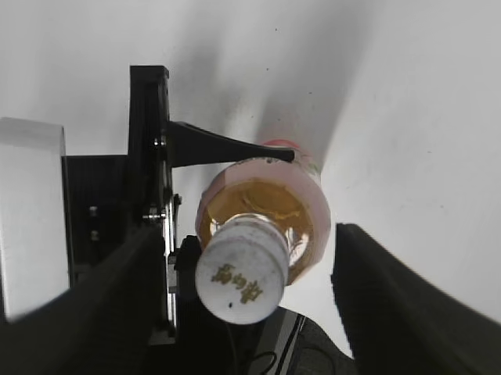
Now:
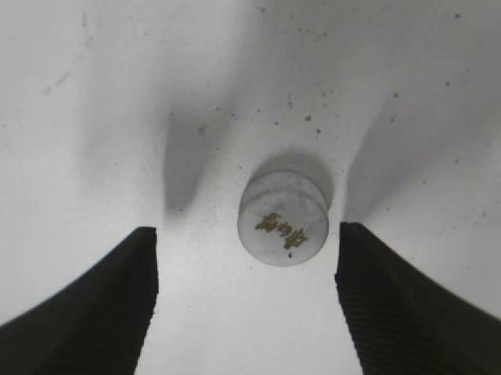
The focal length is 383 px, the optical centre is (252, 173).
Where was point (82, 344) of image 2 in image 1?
on the gripper
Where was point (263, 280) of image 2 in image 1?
hidden
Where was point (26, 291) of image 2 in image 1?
[308, 274]
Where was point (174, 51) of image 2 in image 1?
[403, 186]
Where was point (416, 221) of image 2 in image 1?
[484, 258]
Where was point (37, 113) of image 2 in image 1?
[345, 200]
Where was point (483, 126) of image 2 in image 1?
out of view
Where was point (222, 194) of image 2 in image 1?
[408, 239]
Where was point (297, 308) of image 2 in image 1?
hidden
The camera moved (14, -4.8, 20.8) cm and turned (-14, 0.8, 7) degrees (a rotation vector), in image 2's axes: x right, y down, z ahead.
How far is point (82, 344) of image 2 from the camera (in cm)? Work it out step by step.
Same point in image 1: it moves with the camera, so can't triangulate
Depth ~ 6.9 cm
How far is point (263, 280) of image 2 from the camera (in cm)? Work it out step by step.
Same point in image 1: hidden, so can't triangulate
Depth ~ 13.9 cm
